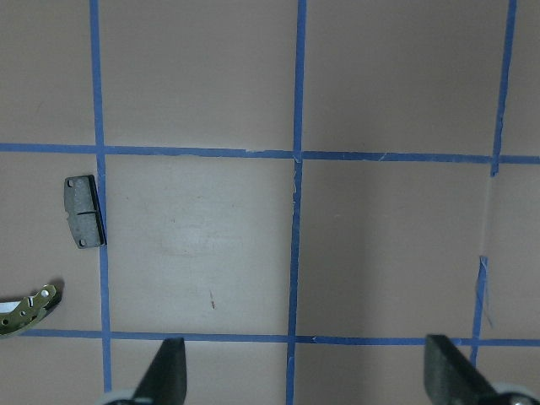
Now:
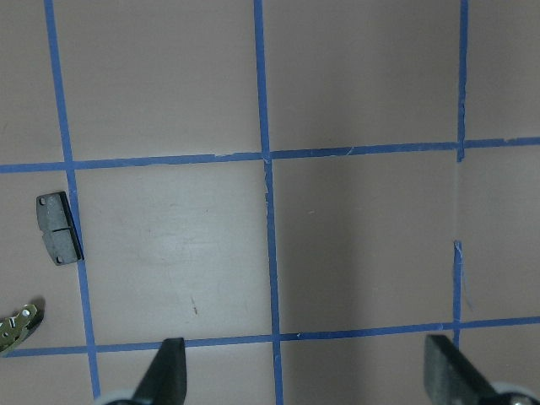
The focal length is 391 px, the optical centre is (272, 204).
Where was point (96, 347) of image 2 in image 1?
[111, 333]
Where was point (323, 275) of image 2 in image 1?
[344, 280]
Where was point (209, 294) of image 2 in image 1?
[228, 290]
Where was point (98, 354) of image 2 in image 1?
[112, 341]
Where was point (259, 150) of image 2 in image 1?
[291, 149]
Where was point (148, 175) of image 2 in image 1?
[178, 166]
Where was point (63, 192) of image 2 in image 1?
[92, 176]
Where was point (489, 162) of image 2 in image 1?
[523, 179]
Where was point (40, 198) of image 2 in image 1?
[69, 180]
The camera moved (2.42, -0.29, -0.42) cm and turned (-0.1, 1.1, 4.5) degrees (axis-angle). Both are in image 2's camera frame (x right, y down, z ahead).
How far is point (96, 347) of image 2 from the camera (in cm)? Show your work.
Same point in image 1: (111, 333)
Lens distortion: small
With the camera's turn undone = (111, 333) rotated by (0.1, -1.1, -4.5) degrees = (113, 346)
Disparity in x = 113 − 96 = 17 px
Pixels from centre = 113 − 272 = -159 px
Depth = (focal length × move right − pixels from centre × move ahead) ÷ disparity = (391 × 2.42 − (-159) × (-0.42)) ÷ 17 = (946.22 − 66.78) ÷ 17 = 879.44 ÷ 17 = 51.7 cm
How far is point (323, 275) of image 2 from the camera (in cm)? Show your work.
Same point in image 1: (344, 280)
Lens distortion: small
With the camera's turn undone = (344, 280) rotated by (0.1, -1.1, -4.5) degrees = (342, 273)
Disparity in x = 342 − 323 = 19 px
Pixels from centre = 342 − 272 = 70 px
Depth = (focal length × move right − pixels from centre × move ahead) ÷ disparity = (391 × 2.42 − 70 × (-0.42)) ÷ 19 = (946.22 − (-29.4)) ÷ 19 = 975.62 ÷ 19 = 51.3 cm
